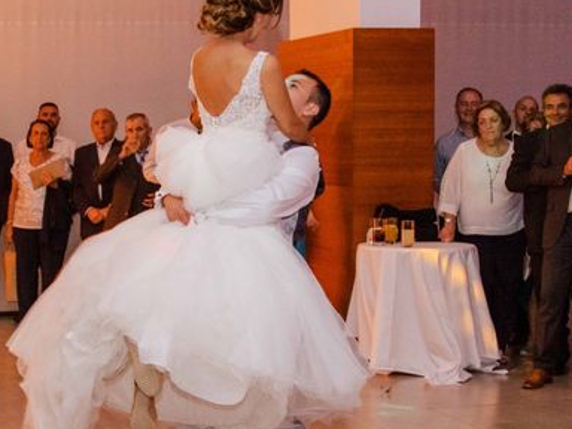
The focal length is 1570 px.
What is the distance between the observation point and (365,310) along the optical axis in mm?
8485

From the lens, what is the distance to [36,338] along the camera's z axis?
462 cm

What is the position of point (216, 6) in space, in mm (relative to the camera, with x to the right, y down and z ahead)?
(-209, -626, 4776)

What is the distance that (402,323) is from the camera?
833 cm

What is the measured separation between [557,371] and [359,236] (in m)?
1.43

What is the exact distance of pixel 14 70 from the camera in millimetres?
11734

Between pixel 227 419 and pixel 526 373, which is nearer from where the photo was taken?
pixel 227 419

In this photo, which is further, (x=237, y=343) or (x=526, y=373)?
(x=526, y=373)

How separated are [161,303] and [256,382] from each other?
35 centimetres

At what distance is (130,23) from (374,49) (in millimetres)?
3255

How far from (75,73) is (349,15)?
121 inches

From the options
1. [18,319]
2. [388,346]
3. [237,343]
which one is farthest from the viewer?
[18,319]

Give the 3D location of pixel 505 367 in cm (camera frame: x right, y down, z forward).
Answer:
(121, 84, 863)

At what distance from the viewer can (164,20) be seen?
1202cm

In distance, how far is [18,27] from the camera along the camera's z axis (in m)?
11.7

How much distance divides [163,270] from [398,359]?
13.0 ft

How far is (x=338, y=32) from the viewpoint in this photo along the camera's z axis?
370 inches

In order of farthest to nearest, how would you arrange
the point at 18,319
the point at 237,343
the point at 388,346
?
the point at 18,319 → the point at 388,346 → the point at 237,343

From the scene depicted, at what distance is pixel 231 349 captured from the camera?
4.41 meters

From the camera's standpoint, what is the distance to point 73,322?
4.53 m

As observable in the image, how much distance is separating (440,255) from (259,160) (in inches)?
143

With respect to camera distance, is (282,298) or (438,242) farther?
(438,242)

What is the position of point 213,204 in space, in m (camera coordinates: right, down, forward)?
(-0.22, -0.03, 4.71)
